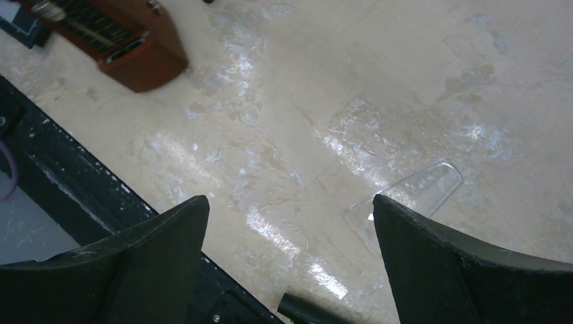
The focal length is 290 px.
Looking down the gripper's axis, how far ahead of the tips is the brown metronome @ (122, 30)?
About 248 millimetres
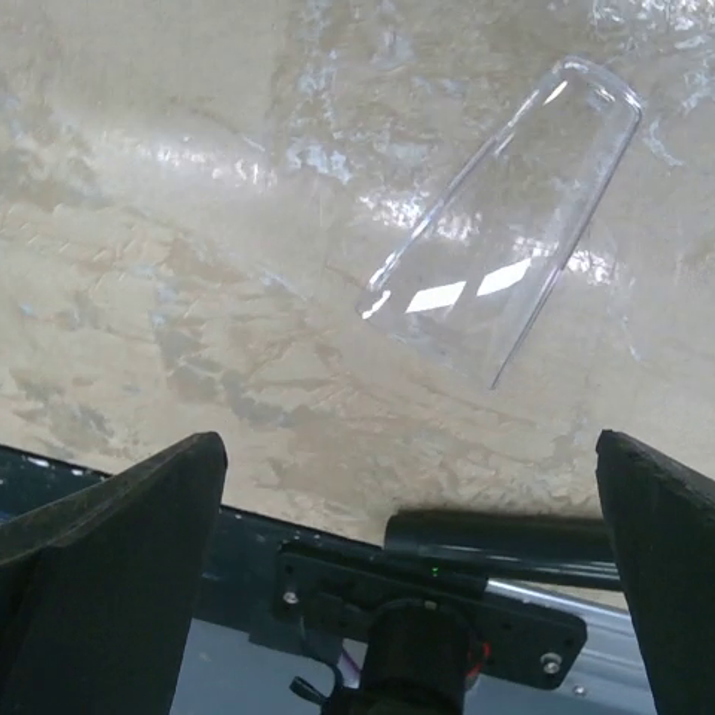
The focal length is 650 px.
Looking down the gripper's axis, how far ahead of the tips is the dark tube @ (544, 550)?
About 84 millimetres
